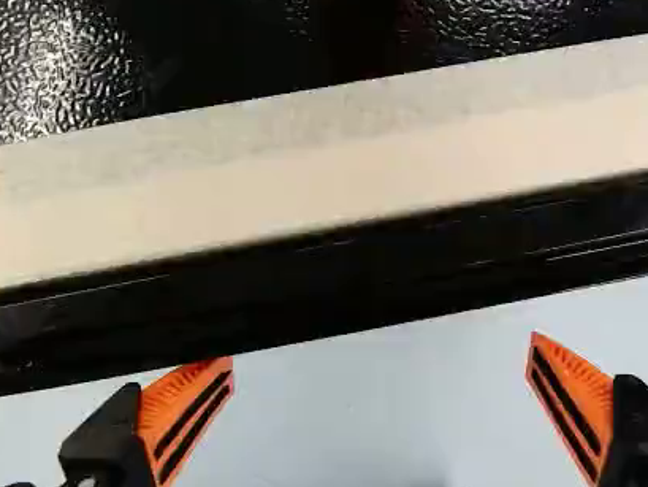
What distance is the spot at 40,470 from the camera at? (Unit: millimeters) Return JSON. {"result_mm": 963}
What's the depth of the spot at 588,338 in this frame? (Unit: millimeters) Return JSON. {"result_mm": 842}
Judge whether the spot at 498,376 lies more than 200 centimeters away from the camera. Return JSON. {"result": false}
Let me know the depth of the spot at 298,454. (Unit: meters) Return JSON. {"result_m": 0.894}
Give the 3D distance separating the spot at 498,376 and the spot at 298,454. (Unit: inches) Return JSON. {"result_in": 20.2}
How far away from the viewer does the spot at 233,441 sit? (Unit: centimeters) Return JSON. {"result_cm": 91.8}
